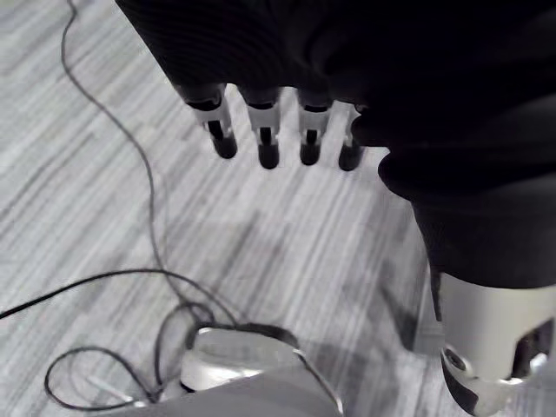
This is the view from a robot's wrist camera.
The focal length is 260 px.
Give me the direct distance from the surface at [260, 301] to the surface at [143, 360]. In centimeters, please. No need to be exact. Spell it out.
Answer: twenty-two centimetres
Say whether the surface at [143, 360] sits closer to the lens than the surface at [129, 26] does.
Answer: yep
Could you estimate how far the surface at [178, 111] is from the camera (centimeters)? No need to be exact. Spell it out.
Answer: sixty-four centimetres
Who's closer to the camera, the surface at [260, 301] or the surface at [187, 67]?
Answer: the surface at [187, 67]
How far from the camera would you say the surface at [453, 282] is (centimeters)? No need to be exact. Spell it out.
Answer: seven centimetres
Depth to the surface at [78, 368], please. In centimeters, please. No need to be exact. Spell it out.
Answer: forty-four centimetres
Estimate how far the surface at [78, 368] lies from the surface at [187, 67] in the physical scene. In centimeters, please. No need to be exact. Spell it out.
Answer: fifty-six centimetres
